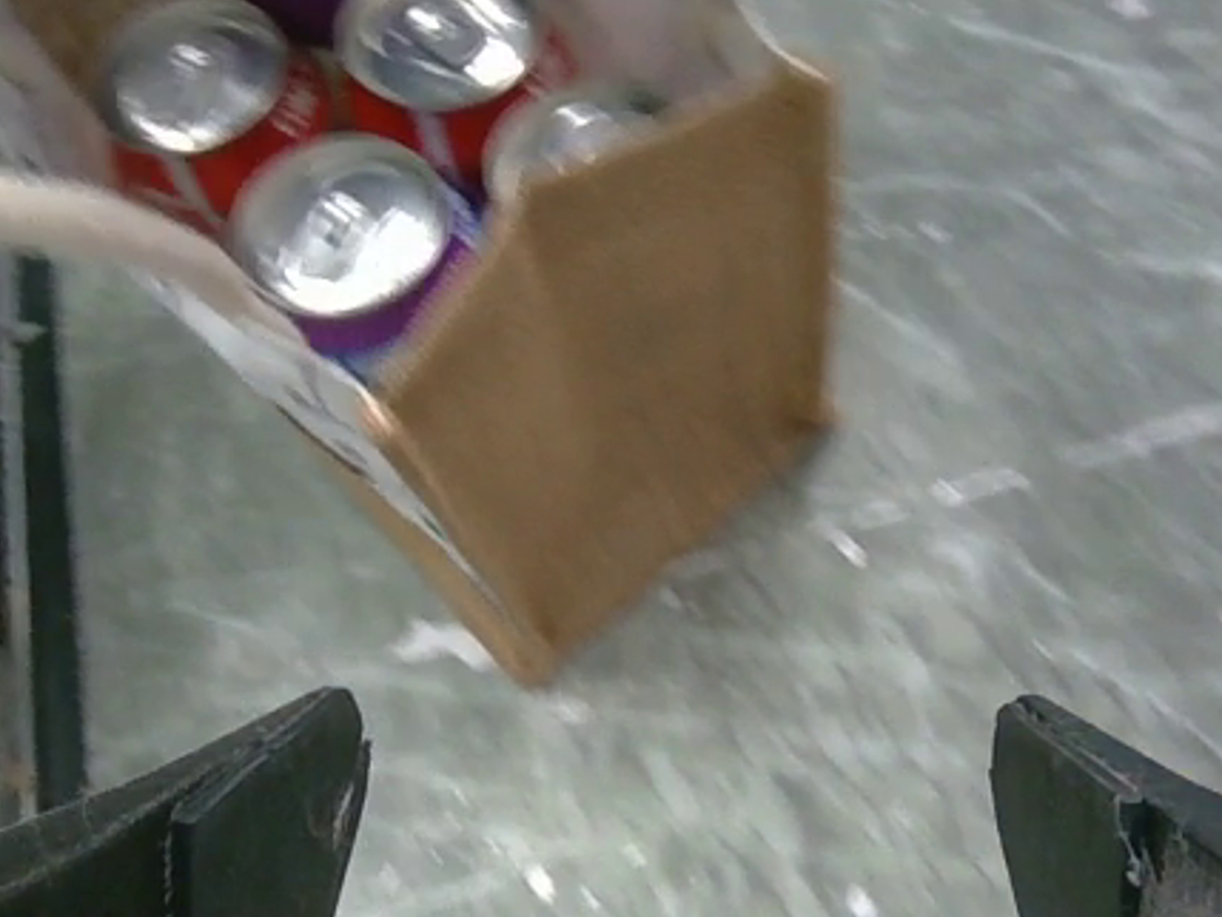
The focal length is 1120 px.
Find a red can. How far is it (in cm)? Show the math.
Position in the image: (206, 89)
Opposite edges: (118, 176), (277, 33)
Size in the image = sqrt((277 - 118)^2 + (176 - 33)^2) = 214 px
Real size ≈ 5.9 cm
Distance from the camera = focal length * real size / size in the image = 1120 * 5.9 / 214 = 30.9 cm
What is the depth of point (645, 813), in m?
0.340
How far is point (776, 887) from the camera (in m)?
0.330
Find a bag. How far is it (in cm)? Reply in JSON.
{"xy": [619, 374], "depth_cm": 28.9}
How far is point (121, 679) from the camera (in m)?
0.366
